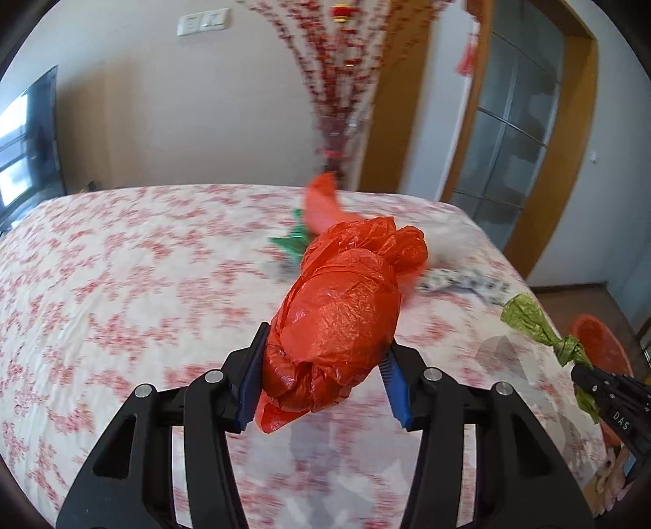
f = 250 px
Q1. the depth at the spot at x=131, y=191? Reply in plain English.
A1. Seen from the camera, the spot at x=131, y=191 lies at a depth of 40.4 centimetres.

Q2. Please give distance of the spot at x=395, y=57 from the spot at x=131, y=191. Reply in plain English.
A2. As the crow flies, the spot at x=395, y=57 to the spot at x=131, y=191 is 84.6 centimetres.

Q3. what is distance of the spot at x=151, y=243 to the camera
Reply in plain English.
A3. The spot at x=151, y=243 sits 28.0 centimetres from the camera.

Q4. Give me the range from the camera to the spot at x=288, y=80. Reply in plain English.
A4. The distance from the camera to the spot at x=288, y=80 is 64.2 centimetres.

